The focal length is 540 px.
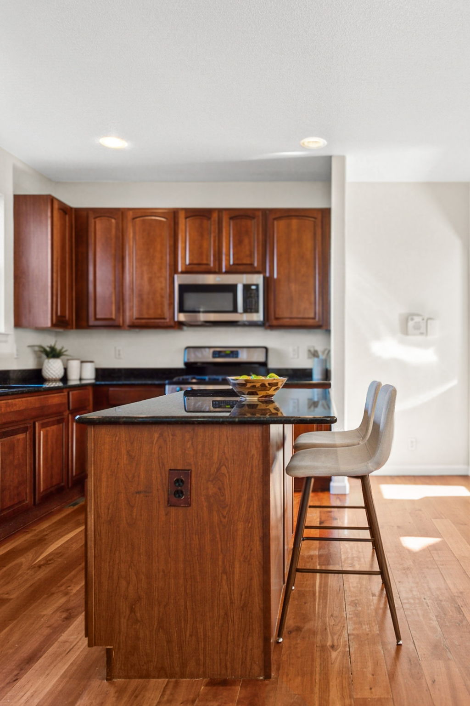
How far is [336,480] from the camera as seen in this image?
13.3 ft

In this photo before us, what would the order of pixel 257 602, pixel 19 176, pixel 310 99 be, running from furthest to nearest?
pixel 19 176, pixel 310 99, pixel 257 602

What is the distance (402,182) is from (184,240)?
197 centimetres

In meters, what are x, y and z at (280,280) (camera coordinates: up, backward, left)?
(0.61, -4.52, -0.38)

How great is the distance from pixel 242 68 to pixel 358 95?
0.72 m

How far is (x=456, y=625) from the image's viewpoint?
204 centimetres

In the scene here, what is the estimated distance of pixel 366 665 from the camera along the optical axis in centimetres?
177

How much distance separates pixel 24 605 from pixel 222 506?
113 cm

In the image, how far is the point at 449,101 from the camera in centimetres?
311

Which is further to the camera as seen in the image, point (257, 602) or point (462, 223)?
point (462, 223)

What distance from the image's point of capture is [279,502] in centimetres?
212

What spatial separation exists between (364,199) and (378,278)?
0.71m

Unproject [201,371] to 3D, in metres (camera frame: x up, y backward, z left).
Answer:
(-0.16, -4.78, 0.30)

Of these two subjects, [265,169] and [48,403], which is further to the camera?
[265,169]

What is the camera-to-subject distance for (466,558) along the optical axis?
2709 mm

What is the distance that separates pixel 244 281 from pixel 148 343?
3.55 ft

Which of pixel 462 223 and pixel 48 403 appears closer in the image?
pixel 48 403

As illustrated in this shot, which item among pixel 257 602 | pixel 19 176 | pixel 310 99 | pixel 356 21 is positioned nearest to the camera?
pixel 257 602

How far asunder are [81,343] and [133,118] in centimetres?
217

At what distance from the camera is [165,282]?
4570 mm

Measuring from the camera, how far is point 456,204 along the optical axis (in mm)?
4699

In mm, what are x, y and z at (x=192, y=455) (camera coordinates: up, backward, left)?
(-322, -1685, 135)

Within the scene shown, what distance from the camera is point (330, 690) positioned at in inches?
64.5
